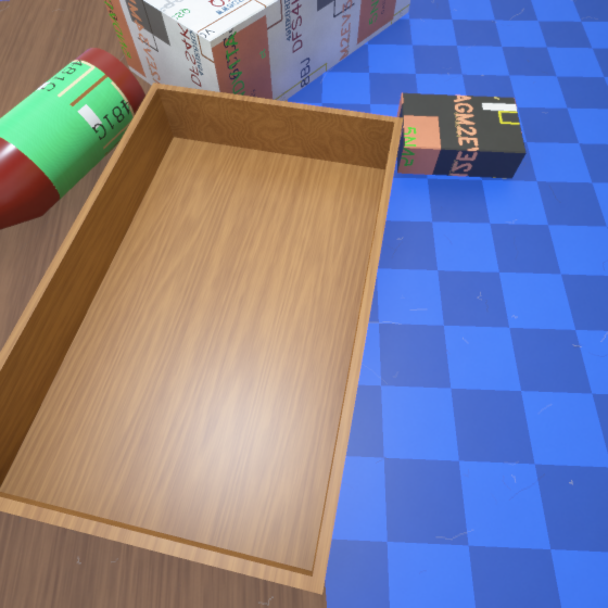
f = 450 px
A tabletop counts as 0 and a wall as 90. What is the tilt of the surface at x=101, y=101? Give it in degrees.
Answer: 53
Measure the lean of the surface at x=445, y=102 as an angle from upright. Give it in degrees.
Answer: 90
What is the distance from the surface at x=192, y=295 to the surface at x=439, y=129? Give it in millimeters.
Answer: 193
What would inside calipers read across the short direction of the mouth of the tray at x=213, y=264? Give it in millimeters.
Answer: 153
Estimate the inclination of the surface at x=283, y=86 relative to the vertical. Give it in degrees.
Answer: 0
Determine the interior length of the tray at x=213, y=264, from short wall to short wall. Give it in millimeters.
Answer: 242
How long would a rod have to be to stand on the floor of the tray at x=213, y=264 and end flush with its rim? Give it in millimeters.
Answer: 40
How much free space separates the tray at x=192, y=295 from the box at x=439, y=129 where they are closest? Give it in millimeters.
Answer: 4
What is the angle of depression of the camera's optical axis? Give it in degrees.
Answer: 62
